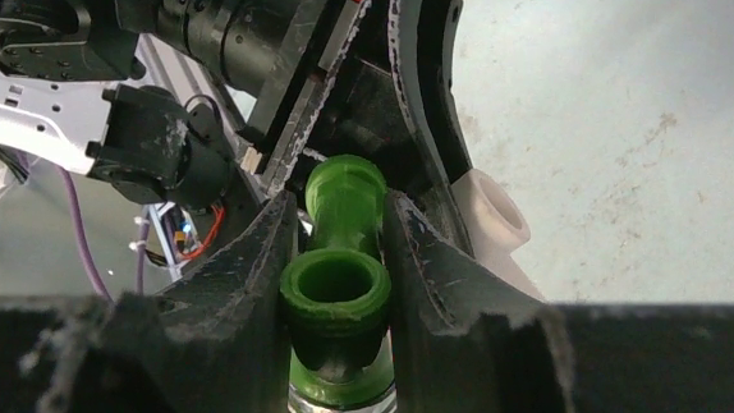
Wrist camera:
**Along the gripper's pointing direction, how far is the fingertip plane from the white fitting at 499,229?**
1.9 centimeters

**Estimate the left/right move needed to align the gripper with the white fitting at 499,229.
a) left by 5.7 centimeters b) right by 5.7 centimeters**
b) right by 5.7 centimeters

